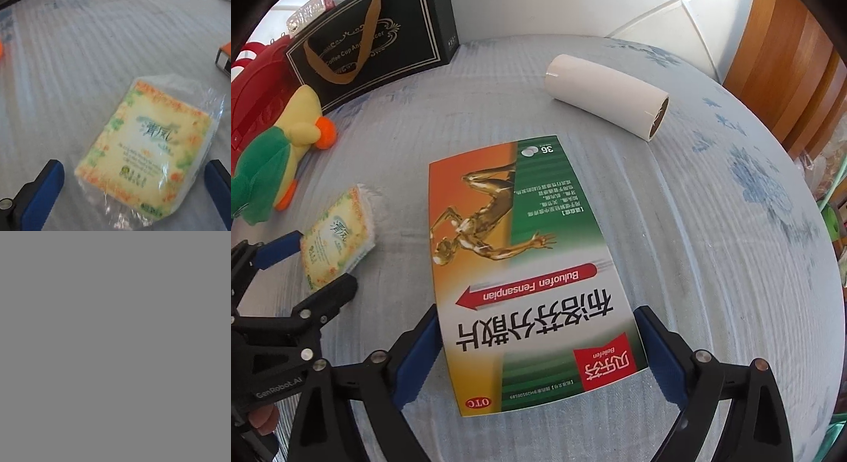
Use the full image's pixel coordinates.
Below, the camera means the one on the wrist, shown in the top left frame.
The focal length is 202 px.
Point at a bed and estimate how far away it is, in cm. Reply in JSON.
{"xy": [73, 66], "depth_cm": 15.9}
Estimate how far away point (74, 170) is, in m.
0.12
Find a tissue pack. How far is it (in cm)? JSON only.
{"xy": [148, 154], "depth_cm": 11.0}
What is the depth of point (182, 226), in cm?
9.6
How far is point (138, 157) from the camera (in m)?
0.11
